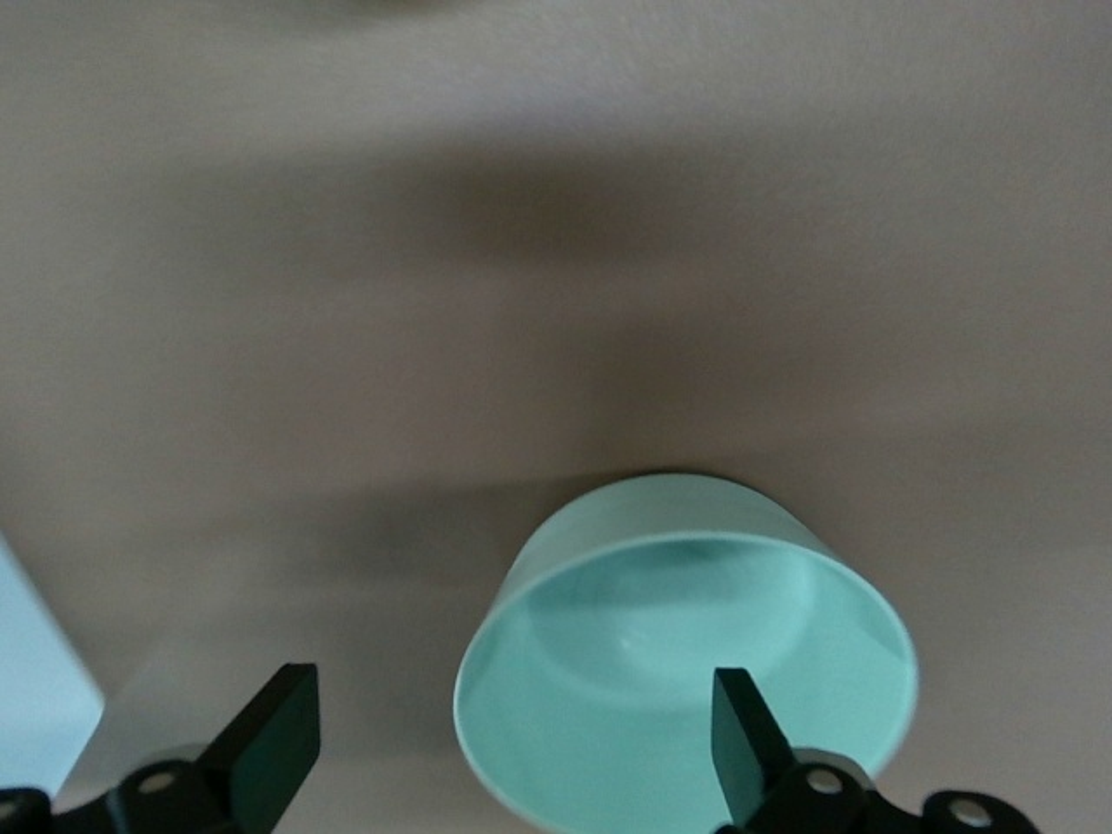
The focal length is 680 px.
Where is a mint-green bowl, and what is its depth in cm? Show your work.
Position in the image: (662, 581)
Edge pixels: (466, 654), (913, 654)
Apparent size = 913 - 466 = 447 px
Actual size ~ 13.2 cm
Depth = focal length * actual size / apparent size = 680 * 13.2 / 447 = 20.1 cm
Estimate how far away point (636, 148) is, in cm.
15.3
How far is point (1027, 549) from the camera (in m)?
0.21
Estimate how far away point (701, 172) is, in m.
0.16
